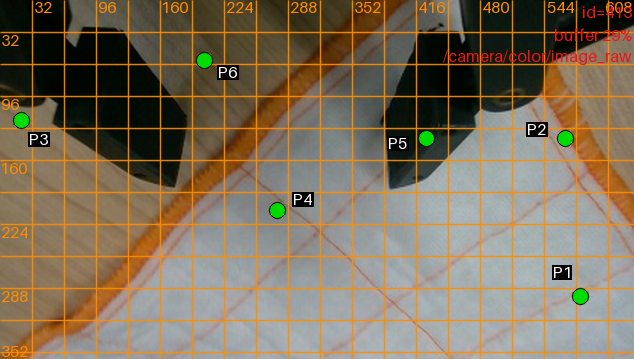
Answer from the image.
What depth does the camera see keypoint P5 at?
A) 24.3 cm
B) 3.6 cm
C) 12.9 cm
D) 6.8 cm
D
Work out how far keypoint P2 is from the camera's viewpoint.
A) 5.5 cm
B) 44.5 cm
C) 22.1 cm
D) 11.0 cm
D
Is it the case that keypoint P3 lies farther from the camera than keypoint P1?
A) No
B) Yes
A
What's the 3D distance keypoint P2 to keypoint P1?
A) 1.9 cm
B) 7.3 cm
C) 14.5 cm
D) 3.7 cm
B
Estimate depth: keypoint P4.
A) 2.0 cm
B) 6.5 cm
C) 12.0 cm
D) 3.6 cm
C
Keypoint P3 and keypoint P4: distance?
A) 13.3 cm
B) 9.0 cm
B
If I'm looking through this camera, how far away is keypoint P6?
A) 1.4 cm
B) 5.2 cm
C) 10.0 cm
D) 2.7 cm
C
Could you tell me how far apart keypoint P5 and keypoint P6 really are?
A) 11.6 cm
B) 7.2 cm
B
